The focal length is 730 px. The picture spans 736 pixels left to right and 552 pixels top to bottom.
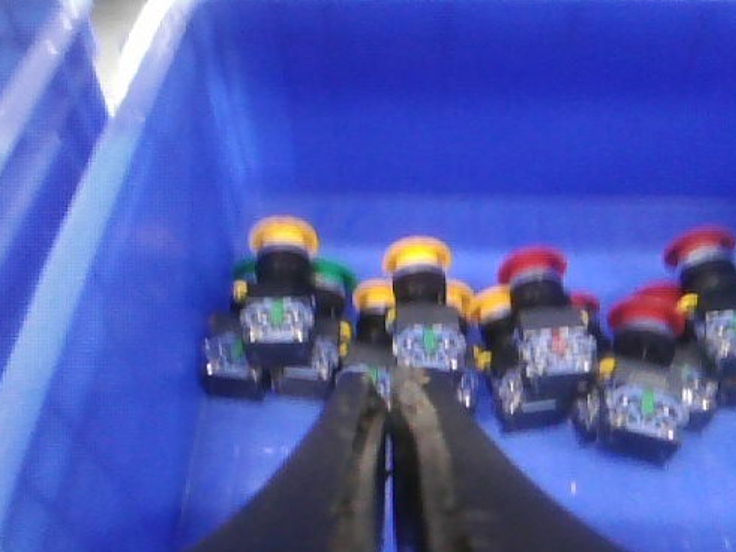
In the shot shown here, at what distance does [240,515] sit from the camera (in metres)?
0.079

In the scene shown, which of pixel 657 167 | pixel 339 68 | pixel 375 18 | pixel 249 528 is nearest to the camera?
pixel 249 528

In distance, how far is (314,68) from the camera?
42.4 cm

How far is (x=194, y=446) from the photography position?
389mm

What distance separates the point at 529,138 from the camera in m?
0.456

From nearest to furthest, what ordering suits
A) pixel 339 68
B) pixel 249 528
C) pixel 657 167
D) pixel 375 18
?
pixel 249 528 < pixel 375 18 < pixel 339 68 < pixel 657 167

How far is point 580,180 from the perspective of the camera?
483 millimetres

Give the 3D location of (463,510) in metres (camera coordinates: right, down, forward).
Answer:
(0.010, 0.025, 0.078)

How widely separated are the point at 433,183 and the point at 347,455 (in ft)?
1.335

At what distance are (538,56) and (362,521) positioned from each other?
371mm

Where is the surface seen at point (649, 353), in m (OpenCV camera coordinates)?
(0.140, 0.038, 0.365)

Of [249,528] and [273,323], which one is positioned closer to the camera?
[249,528]

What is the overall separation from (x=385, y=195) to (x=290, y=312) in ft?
0.513

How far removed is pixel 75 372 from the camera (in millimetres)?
255

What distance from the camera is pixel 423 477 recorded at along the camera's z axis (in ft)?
0.305

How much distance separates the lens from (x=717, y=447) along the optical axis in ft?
1.268

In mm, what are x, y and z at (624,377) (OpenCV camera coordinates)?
(124, 49, 354)

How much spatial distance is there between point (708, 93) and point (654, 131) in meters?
0.037

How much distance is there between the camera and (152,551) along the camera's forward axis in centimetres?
33.1

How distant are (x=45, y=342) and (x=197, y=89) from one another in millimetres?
189

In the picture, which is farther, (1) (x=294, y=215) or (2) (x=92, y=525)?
(1) (x=294, y=215)

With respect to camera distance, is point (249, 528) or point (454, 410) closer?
point (249, 528)

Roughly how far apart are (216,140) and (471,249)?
0.173 metres
